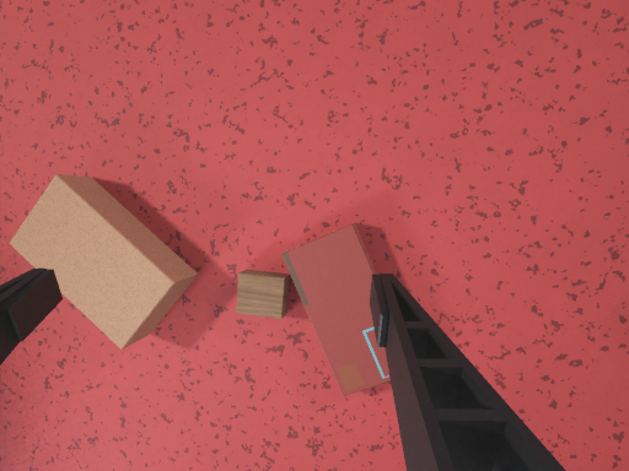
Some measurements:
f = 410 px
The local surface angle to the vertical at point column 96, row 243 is 90°.
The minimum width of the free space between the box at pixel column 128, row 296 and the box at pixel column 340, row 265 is 81 mm.
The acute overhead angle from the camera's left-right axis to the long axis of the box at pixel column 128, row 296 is 40°.
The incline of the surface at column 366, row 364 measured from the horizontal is 0°.
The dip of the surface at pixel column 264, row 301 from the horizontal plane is 0°.
